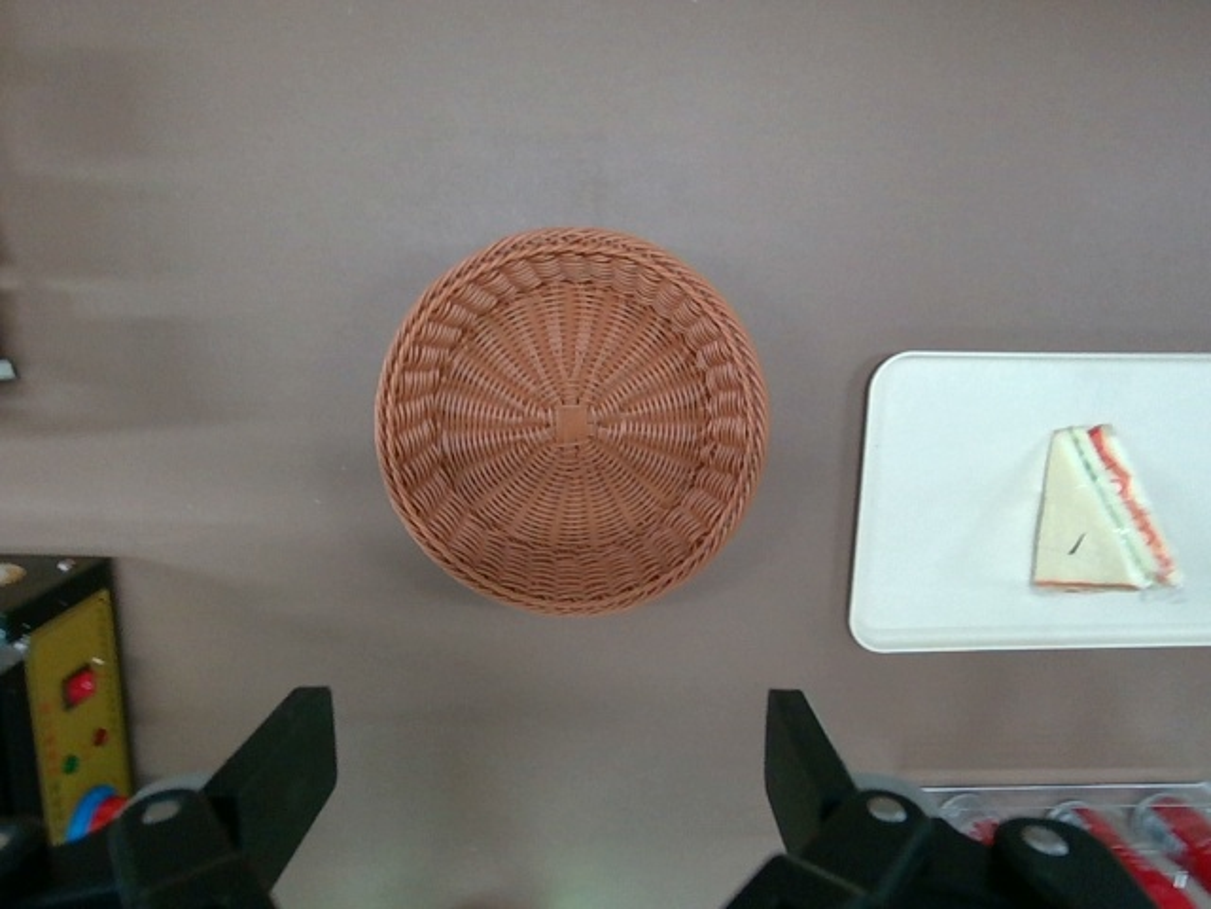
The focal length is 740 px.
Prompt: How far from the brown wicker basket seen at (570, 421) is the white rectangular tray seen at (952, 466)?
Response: 329 mm

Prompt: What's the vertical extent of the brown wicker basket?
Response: 57 mm

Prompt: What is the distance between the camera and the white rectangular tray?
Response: 626 mm

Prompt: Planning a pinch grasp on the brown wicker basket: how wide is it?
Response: 289 mm

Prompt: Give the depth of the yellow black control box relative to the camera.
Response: 545 mm

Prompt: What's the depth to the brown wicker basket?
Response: 587 mm

